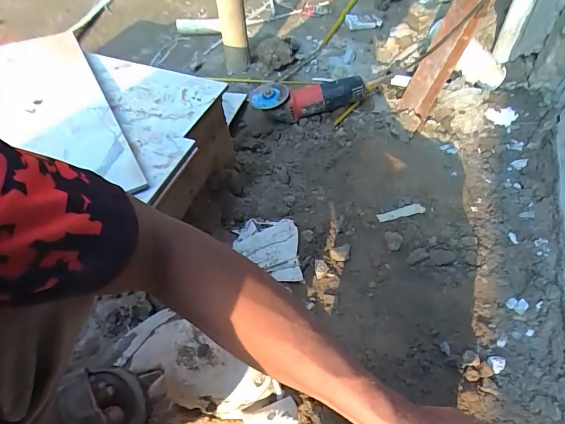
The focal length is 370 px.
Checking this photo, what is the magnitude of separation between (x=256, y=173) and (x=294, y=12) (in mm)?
788

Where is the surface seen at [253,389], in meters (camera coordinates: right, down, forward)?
(-0.033, 0.208, 0.434)

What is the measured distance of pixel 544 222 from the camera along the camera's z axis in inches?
25.81

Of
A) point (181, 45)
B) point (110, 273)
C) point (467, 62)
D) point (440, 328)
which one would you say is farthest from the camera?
point (181, 45)

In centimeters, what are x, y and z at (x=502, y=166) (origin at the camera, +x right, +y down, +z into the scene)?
(50.9, -10.5, 80.7)

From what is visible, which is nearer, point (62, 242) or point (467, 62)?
point (62, 242)

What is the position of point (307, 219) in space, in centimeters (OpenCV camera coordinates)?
(5.1, 1.4, 71.1)

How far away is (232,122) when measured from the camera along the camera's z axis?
3.003 feet

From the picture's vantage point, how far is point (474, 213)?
715 millimetres

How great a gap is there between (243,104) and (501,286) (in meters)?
0.68

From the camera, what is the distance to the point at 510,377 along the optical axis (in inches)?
20.39

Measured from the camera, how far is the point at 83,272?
0.23 m

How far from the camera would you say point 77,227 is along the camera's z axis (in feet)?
0.73

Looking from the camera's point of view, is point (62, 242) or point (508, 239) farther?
point (508, 239)

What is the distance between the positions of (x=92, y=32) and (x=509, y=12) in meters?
1.24

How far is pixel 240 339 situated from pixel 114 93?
516mm

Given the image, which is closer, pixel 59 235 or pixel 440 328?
pixel 59 235

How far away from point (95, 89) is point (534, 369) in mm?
809

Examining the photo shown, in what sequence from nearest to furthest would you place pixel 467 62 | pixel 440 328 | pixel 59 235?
1. pixel 59 235
2. pixel 440 328
3. pixel 467 62

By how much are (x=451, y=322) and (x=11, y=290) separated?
57.6cm

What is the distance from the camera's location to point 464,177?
2.582ft

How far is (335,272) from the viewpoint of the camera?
643mm

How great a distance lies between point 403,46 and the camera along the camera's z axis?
3.665ft
